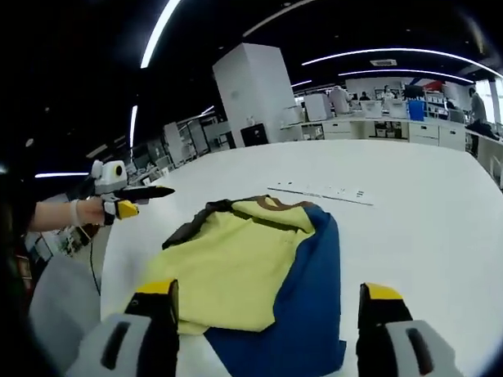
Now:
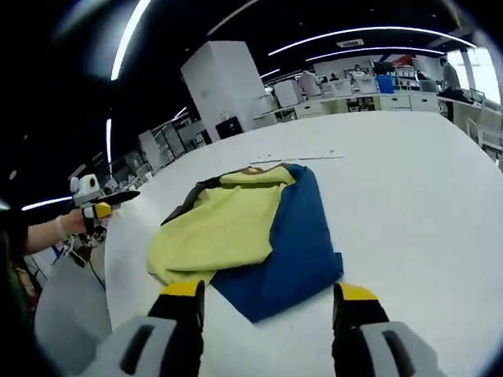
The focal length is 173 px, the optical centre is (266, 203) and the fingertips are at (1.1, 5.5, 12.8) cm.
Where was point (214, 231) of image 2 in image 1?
[216, 273]
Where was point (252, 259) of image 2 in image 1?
[250, 325]
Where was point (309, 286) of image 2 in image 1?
[308, 371]
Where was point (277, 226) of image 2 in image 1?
[285, 293]
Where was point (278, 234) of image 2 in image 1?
[284, 302]
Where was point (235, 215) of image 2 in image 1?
[241, 258]
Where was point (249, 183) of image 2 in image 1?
[263, 219]
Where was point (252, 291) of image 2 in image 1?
[246, 358]
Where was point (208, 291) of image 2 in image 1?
[200, 341]
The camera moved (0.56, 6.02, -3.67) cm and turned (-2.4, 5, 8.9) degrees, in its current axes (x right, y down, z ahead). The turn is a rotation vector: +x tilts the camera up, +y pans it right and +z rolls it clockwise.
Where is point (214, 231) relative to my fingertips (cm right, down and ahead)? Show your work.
In image 1: (216, 273)
Lens distortion: too large to triangulate
Depth by eye ≈ 27.0 cm
Right of the camera ≈ -8.4 cm
Down from the camera ≈ 4.7 cm
Offset = (right, down, depth) − fingertips = (-8.4, 4.7, 27.0) − (1.1, 5.5, 12.8) = (-9.5, -0.8, 14.2) cm
Between the fingers? no
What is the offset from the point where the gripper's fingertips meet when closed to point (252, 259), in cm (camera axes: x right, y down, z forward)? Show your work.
In image 1: (250, 325)
Lens distortion: too large to triangulate
Depth by eye ≈ 19.2 cm
Right of the camera ≈ -1.6 cm
Down from the camera ≈ 6.5 cm
Offset = (right, down, depth) − fingertips = (-1.6, 6.5, 19.2) − (1.1, 5.5, 12.8) = (-2.7, 1.0, 6.4) cm
Between the fingers? no
